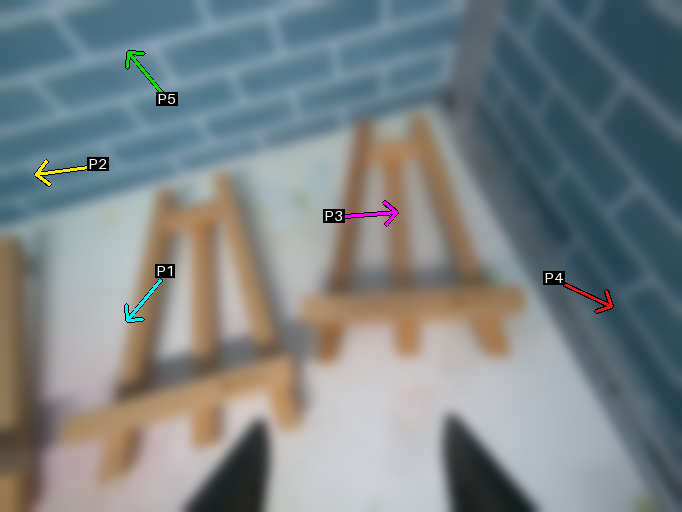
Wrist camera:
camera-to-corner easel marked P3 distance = 33.4 centimeters
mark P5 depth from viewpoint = 30.8 centimeters
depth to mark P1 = 32.6 centimeters
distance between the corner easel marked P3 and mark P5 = 32.4 centimeters
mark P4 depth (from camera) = 29.0 centimeters
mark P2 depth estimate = 40.1 centimeters
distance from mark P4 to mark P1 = 52.3 centimeters
